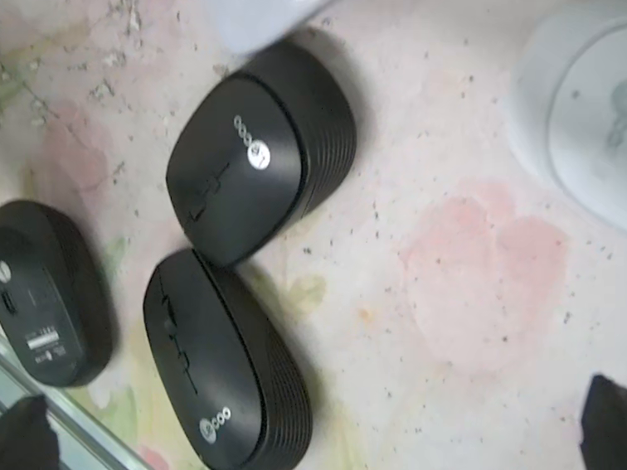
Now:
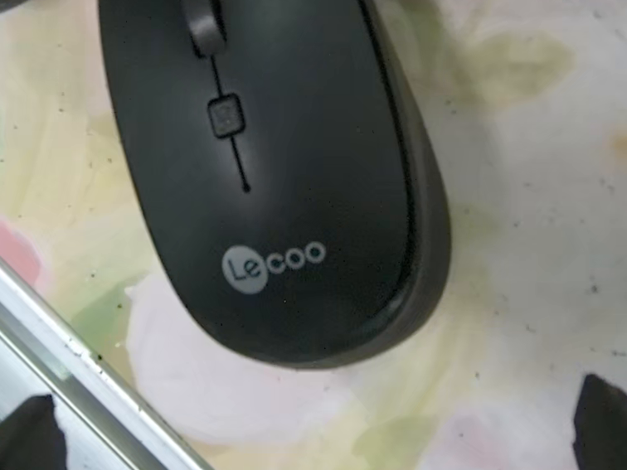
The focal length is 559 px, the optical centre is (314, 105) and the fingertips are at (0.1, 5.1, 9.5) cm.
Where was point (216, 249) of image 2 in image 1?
[196, 424]
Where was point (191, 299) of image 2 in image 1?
[199, 454]
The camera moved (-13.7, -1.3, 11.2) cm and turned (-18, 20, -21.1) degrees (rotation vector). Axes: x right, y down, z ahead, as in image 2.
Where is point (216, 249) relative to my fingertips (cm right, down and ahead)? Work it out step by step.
Match in image 1: (196, 424)
Lens distortion: small
Without the rotation = (196, 424) rotated by (18, -20, 21.1) degrees = (-92, 156)
Parallax in x = -92 − 216 = -308 px
Pixels from centre = -92 − 314 = -406 px
Depth = (focal length × move right − pixels from centre × move ahead) ÷ parallax = (559 × (-13.7) − (-406) × 11.2) ÷ (-308) = (-7658.3 − (-4547.2)) ÷ (-308) = -3111.1 ÷ (-308) = 10.1 cm
Right of the camera ≈ -1.8 cm
Down from the camera ≈ 2.4 cm
Offset = (right, down, depth) − fingertips = (-1.8, 2.4, 10.1) − (0.1, 5.1, 9.5) = (-1.9, -2.7, 0.6) cm
Between the fingers? no
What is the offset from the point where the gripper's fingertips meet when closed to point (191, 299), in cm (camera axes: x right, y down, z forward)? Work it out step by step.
Match in image 1: (199, 454)
Lens distortion: small
Without the rotation = (199, 454) rotated by (18, -20, 21.1) degrees = (-95, 183)
Parallax in x = -95 − 191 = -286 px
Pixels from centre = -95 − 314 = -409 px
Depth = (focal length × move right − pixels from centre × move ahead) ÷ parallax = (559 × (-13.7) − (-409) × 11.2) ÷ (-286) = (-7658.3 − (-4580.8)) ÷ (-286) = -3077.5 ÷ (-286) = 10.8 cm
Right of the camera ≈ -2.4 cm
Down from the camera ≈ 3.5 cm
Offset = (right, down, depth) − fingertips = (-2.4, 3.5, 10.8) − (0.1, 5.1, 9.5) = (-2.5, -1.6, 1.3) cm
Between the fingers? no
